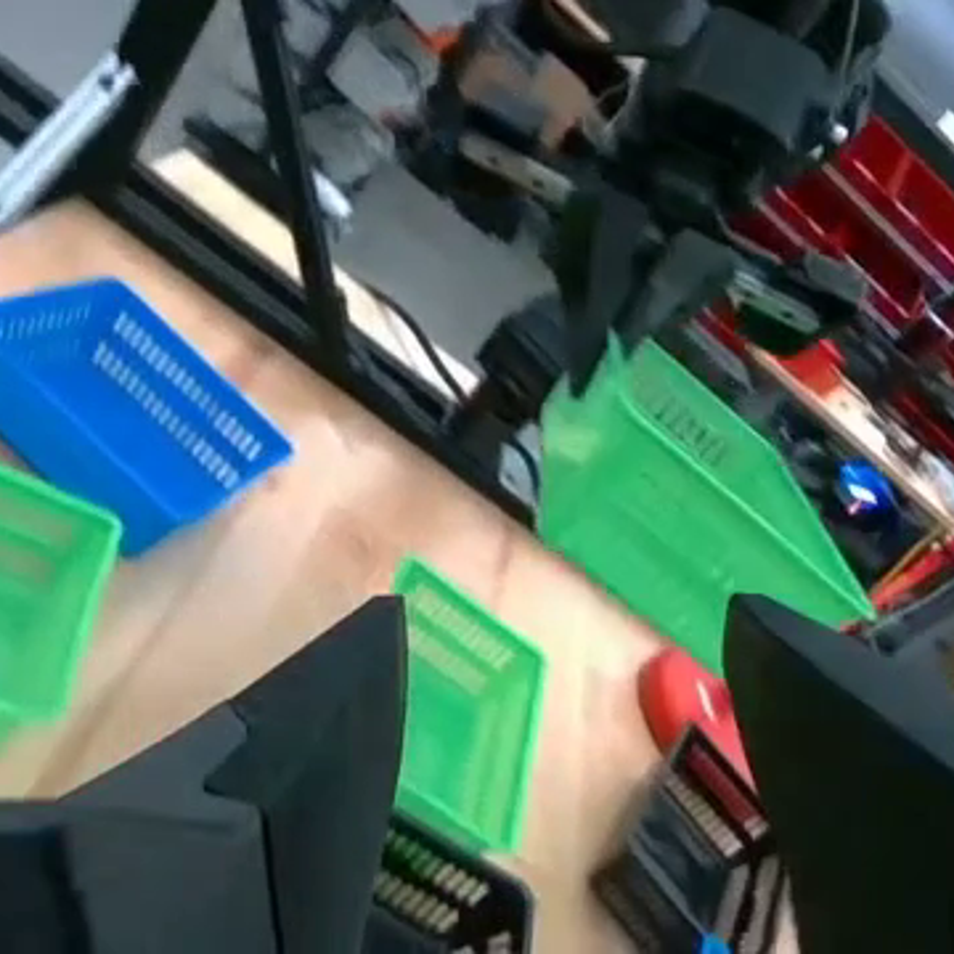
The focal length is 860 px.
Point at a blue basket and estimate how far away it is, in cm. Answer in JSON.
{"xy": [136, 427], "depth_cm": 50.8}
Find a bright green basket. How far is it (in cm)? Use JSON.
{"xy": [677, 512], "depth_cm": 29.7}
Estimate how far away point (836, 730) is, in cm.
7.8
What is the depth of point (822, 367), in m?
2.40
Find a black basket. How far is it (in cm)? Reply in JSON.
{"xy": [454, 910], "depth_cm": 40.6}
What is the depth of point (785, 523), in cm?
37.2
